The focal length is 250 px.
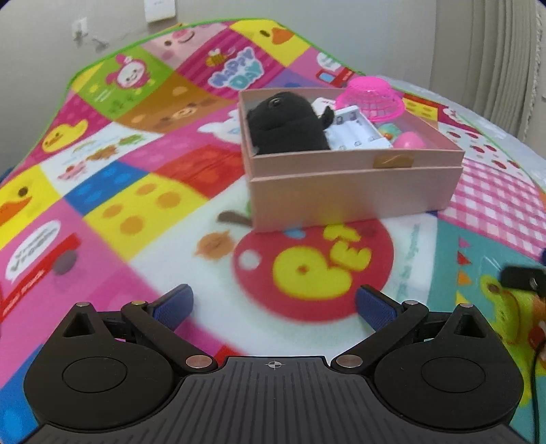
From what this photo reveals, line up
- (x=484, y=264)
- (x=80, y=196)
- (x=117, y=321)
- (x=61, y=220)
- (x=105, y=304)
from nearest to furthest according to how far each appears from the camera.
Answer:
(x=117, y=321) → (x=105, y=304) → (x=484, y=264) → (x=61, y=220) → (x=80, y=196)

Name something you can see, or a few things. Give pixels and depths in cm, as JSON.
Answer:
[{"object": "play mat", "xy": [119, 204], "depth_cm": 22.2}, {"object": "upturned pink plastic basket", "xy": [371, 97], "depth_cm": 23.7}, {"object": "white battery charger", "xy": [358, 131], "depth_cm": 21.7}, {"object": "black plush toy", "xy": [286, 124], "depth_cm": 18.6}, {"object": "pink cardboard box", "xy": [351, 191], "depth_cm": 18.7}, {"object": "pink egg", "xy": [409, 141], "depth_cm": 22.0}]

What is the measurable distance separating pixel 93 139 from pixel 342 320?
0.523 meters

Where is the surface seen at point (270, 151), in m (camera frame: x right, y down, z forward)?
(-0.003, -0.056, 0.188)

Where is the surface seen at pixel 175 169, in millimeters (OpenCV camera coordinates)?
(-113, -64, 274)

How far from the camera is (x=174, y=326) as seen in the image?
113 mm

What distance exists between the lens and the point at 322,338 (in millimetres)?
131

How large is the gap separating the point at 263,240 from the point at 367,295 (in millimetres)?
92

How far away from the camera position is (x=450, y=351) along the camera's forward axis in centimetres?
5.3

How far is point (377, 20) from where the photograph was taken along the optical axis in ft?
2.948

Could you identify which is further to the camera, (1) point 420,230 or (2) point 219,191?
(2) point 219,191

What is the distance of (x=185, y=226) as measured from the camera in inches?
7.96

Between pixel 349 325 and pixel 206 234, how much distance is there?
0.409 feet

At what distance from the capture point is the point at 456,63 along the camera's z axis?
1041 millimetres

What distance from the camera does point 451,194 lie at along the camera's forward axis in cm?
20.8

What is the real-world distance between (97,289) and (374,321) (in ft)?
0.597

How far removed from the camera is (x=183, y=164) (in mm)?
284

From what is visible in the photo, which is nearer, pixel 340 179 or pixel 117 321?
pixel 117 321
